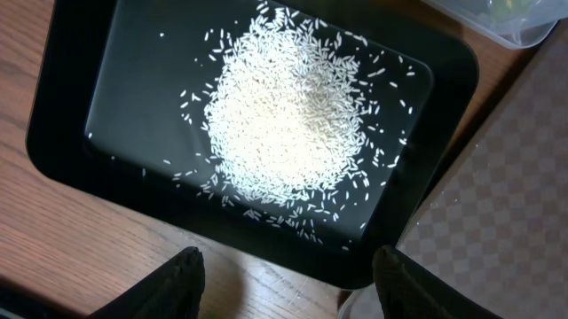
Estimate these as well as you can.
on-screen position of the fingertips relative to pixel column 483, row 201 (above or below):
below
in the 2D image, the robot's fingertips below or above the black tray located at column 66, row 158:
below
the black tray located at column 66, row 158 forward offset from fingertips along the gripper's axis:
12.9 centimeters
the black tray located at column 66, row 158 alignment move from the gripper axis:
17.1 centimeters to the left; 2.4 centimeters down
